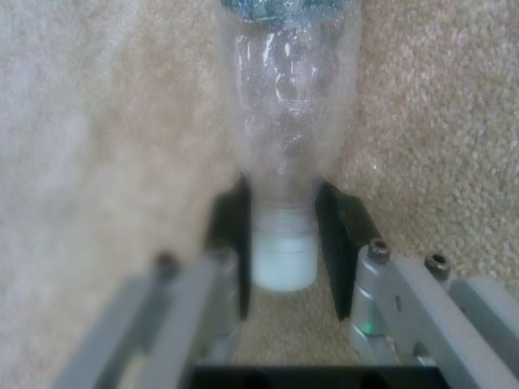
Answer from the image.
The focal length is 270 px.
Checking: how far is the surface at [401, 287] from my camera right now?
approximately 0.070 metres

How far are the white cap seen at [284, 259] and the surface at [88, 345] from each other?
approximately 0.076 metres

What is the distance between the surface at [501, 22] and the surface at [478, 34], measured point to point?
approximately 0.009 metres

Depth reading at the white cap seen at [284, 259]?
approximately 0.117 metres

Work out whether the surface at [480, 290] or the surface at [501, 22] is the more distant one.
the surface at [501, 22]

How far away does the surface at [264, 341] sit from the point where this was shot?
approximately 0.137 metres

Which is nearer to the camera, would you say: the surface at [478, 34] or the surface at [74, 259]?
the surface at [478, 34]

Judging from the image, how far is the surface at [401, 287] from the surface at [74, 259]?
approximately 0.192 metres

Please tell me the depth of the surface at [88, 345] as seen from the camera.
approximately 0.060 metres

